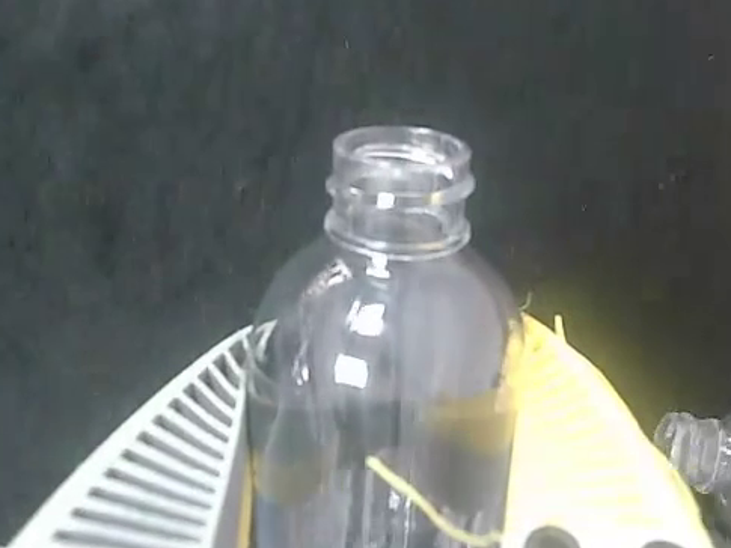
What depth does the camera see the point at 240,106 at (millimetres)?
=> 224
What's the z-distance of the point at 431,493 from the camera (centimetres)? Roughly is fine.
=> 10
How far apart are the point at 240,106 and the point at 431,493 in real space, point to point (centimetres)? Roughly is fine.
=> 16
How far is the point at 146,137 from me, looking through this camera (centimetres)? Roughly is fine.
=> 22
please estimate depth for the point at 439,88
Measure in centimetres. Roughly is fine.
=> 22
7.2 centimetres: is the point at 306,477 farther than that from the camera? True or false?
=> true
